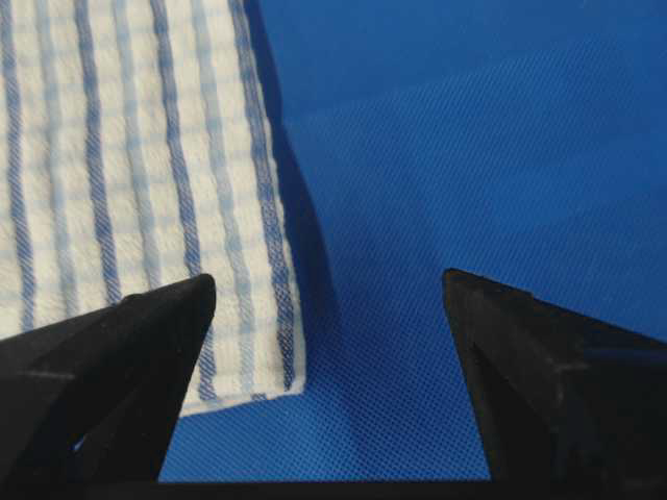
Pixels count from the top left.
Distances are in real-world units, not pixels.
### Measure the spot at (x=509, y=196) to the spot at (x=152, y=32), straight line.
about 12.3 cm

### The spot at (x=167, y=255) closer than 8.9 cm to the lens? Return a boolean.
false

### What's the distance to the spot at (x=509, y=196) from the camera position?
about 20.6 cm

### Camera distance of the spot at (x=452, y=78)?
about 21.5 cm

